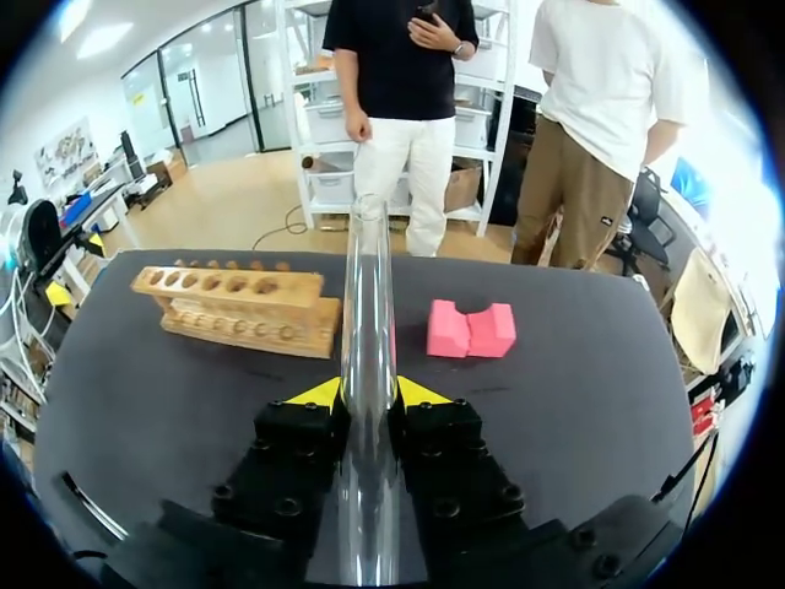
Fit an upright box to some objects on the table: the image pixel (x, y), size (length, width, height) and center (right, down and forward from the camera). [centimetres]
- pink foam block: [493, 330]; [4.3, 4.0, 4.0]; [9.7, 4.0, 24.8] cm
- pink foam block: [448, 329]; [4.2, 3.9, 3.8]; [5.4, 3.7, 24.9] cm
- wooden test tube rack: [276, 312]; [24.3, 6.3, 8.6]; [-17.7, 1.1, 22.8] cm

